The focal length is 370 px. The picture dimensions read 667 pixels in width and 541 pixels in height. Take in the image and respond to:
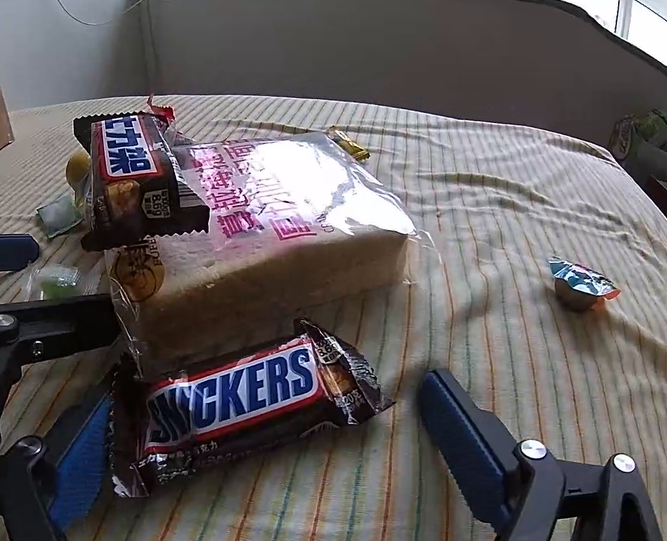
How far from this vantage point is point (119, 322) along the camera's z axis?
0.327 ft

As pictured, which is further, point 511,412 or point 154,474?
point 511,412

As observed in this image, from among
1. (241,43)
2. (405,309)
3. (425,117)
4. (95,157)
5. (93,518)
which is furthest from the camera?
(241,43)

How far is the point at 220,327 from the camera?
4.36 inches

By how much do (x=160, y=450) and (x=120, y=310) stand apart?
0.040 m

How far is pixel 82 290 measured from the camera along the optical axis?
128 millimetres

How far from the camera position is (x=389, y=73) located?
65.2 cm

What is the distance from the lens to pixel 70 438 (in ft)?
0.204

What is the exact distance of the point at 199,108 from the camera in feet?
0.981

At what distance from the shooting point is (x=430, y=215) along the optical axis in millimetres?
196

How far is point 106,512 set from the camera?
2.82 inches

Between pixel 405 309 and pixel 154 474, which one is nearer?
pixel 154 474

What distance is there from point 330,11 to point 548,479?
0.748 m

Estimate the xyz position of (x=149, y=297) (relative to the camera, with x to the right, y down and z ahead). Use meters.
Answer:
(-0.050, 0.007, 0.092)

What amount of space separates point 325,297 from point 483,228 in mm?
109

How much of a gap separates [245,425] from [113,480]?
4.1 cm

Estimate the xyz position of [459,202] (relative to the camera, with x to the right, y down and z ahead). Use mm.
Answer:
(75, -39, 209)
